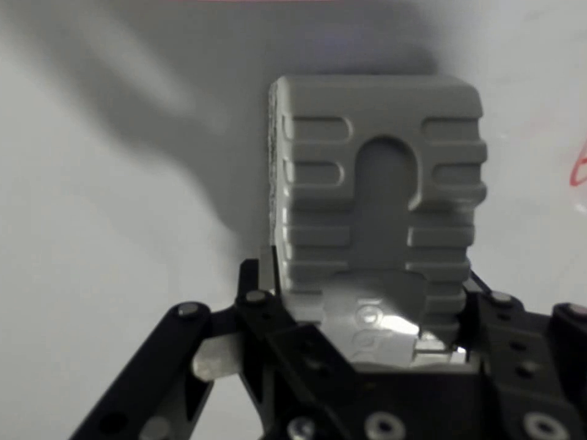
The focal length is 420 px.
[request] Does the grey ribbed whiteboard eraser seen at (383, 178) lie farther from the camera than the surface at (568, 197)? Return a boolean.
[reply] false
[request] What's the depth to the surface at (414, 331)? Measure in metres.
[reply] Depth: 0.129 metres.
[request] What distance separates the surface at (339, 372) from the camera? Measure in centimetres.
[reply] 8.5 centimetres.
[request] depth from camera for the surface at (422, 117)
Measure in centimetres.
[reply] About 11.0 centimetres.
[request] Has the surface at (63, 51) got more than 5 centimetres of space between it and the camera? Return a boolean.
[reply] true
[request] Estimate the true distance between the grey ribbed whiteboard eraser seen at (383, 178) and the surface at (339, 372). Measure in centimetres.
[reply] Close to 5.3 centimetres.
